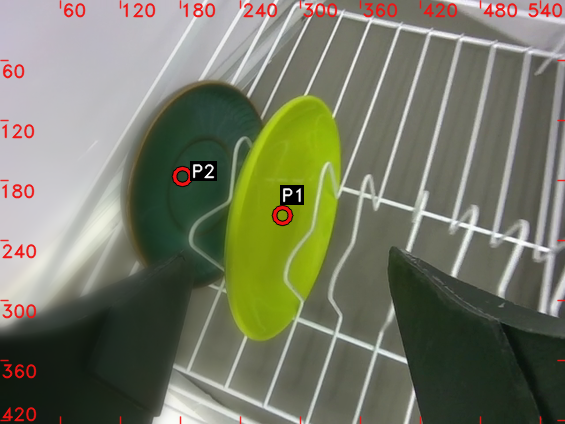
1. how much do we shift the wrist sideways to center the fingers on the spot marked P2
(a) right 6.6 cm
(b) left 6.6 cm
(b) left 6.6 cm
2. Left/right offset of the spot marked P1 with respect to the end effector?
Left 0.4 cm.
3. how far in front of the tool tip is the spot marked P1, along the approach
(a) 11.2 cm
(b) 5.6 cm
(b) 5.6 cm
